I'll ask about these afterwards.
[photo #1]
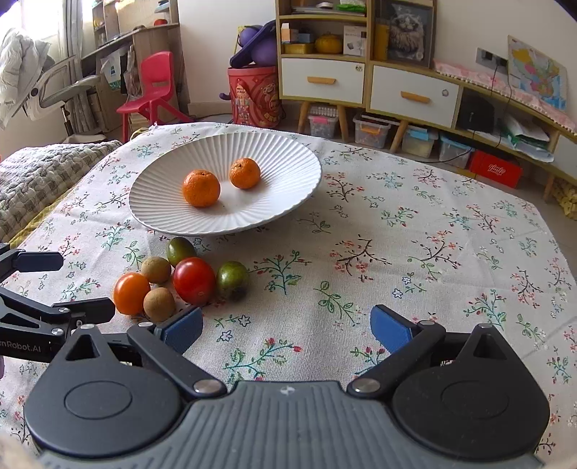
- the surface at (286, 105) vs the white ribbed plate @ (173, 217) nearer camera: the white ribbed plate @ (173, 217)
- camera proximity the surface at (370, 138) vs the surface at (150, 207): the surface at (150, 207)
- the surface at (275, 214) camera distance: 0.22 metres
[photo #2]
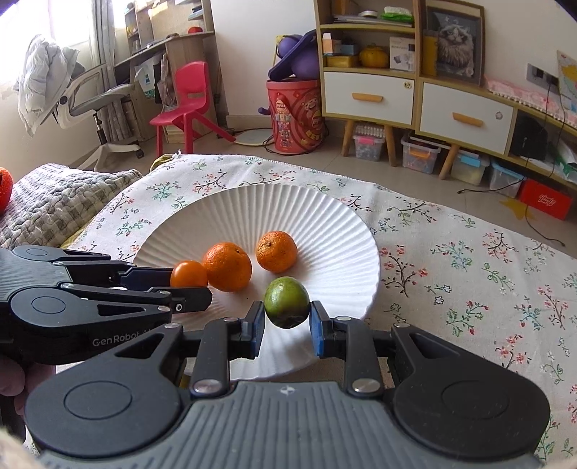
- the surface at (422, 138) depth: 0.93 metres
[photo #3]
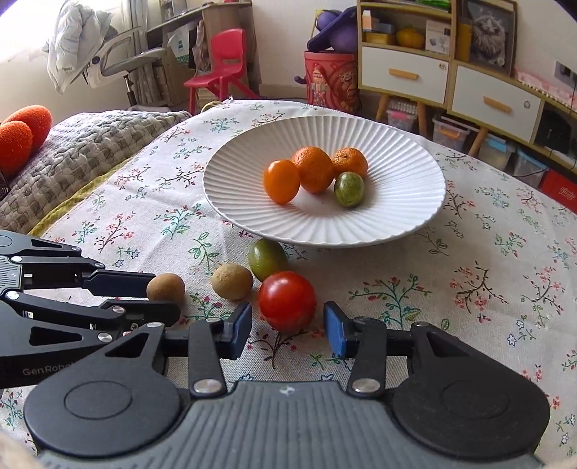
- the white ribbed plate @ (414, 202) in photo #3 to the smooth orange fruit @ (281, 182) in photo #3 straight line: 0.11 metres
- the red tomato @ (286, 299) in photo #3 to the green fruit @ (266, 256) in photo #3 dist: 0.04 metres
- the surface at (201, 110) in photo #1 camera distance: 1.53 metres
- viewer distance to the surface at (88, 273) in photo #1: 0.23 metres
